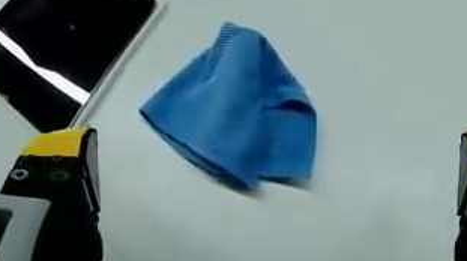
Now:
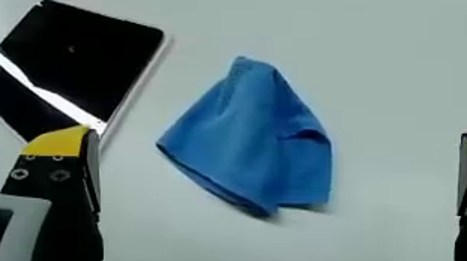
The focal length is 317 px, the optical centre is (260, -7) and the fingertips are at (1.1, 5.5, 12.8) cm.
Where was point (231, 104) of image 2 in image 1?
[217, 71]
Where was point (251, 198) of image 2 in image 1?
[231, 170]
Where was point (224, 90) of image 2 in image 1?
[210, 57]
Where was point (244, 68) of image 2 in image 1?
[230, 34]
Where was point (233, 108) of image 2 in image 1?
[218, 76]
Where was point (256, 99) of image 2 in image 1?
[241, 67]
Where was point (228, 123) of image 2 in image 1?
[213, 91]
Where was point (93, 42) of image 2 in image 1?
[86, 12]
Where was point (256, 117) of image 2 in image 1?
[241, 86]
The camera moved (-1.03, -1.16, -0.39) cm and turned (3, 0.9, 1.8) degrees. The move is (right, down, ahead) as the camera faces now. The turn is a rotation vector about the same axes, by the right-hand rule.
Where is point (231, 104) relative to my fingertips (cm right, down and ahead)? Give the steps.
In image 1: (217, 71)
Lens distortion: small
With the camera's turn undone = (217, 71) rotated by (-3, -0.9, -1.8) degrees = (214, 90)
Parallax in x = 214 - 231 = -17 px
Pixels from centre = 214 - 260 = -46 px
Depth = (focal length * move right - pixels from centre * move ahead) / parallax = (317 * (-1.03) - (-46) * (-0.39)) / (-17) = (-326.51 - 17.94) / (-17) = -344.45 / (-17) = 20.3 cm
Right of the camera: about -1.9 cm
Down from the camera: about 7.4 cm
Offset = (right, down, depth) - fingertips = (-1.9, 7.4, 20.3) - (1.1, 5.5, 12.8) = (-3.0, 1.9, 7.5) cm
Between the fingers? no
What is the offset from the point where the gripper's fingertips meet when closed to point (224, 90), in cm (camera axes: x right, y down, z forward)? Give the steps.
In image 1: (210, 57)
Lens distortion: small
With the camera's turn undone = (210, 57) rotated by (-3, -0.9, -1.8) degrees = (207, 76)
Parallax in x = 207 - 224 = -17 px
Pixels from centre = 207 - 260 = -53 px
Depth = (focal length * move right - pixels from centre * move ahead) / parallax = (317 * (-1.03) - (-53) * (-0.39)) / (-17) = (-326.51 - 20.67) / (-17) = -347.18 / (-17) = 20.4 cm
Right of the camera: about -2.4 cm
Down from the camera: about 6.5 cm
Offset = (right, down, depth) - fingertips = (-2.4, 6.5, 20.4) - (1.1, 5.5, 12.8) = (-3.5, 1.0, 7.6) cm
Between the fingers? no
